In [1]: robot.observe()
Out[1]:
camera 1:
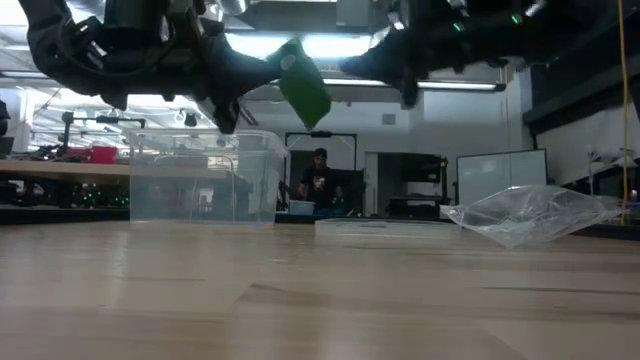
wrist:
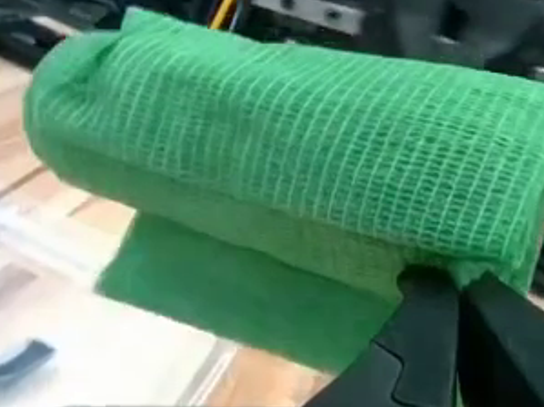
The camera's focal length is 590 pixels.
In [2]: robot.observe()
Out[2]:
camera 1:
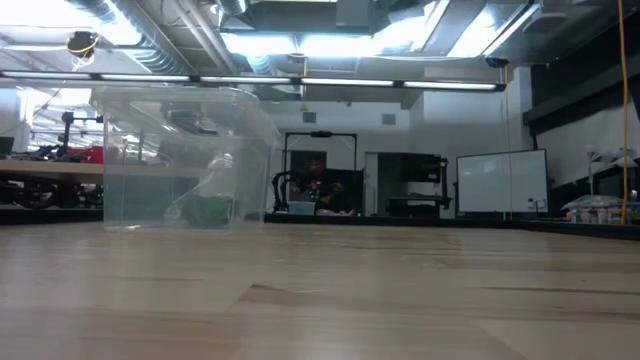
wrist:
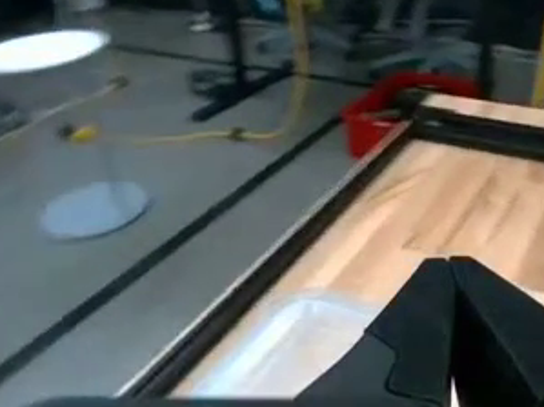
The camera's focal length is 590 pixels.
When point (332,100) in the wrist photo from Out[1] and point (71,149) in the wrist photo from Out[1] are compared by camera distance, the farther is point (71,149) in the wrist photo from Out[1].
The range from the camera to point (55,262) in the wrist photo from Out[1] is 39.9 cm.
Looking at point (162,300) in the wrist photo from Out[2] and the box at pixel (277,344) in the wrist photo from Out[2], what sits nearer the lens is the box at pixel (277,344) in the wrist photo from Out[2].
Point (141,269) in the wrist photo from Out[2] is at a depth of 222.5 cm.
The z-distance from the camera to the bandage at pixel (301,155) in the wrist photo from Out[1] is 11.3 cm.
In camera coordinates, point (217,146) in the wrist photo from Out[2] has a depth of 300.1 cm.
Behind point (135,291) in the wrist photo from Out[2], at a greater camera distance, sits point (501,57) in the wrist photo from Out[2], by 38.2 cm.
